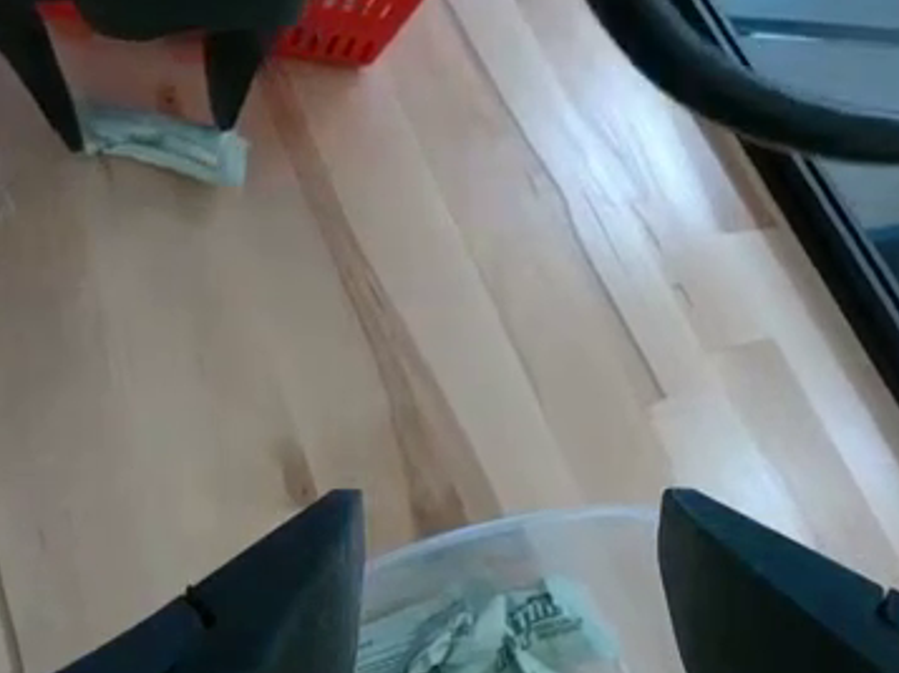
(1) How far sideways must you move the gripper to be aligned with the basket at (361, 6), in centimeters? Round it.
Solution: 4 left
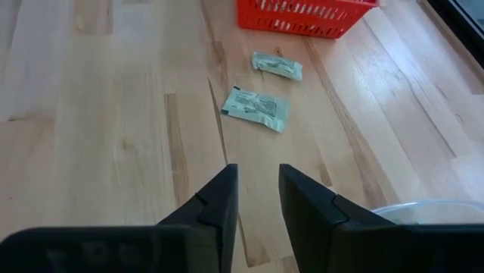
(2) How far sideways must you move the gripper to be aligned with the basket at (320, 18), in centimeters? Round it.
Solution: 8 right
